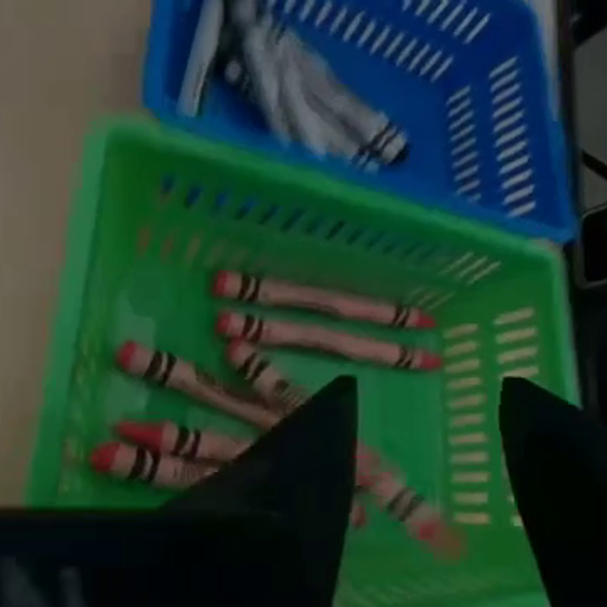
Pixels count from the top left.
- Tell me the sideways distance I'd have to cover to line up with the red-brown crayons at [326, 339]. I need it in centimeters. Answer in a sentence.
- The left/right displacement of the red-brown crayons at [326, 339] relative to the tool tip is 3.0 centimeters left.
- how much further does the gripper need to advance to be level with the red-brown crayons at [326, 339]
I need it in centimeters. Answer in a sentence.
- Along where the gripper points, the separation between its tips and the red-brown crayons at [326, 339] is 7.7 centimeters.
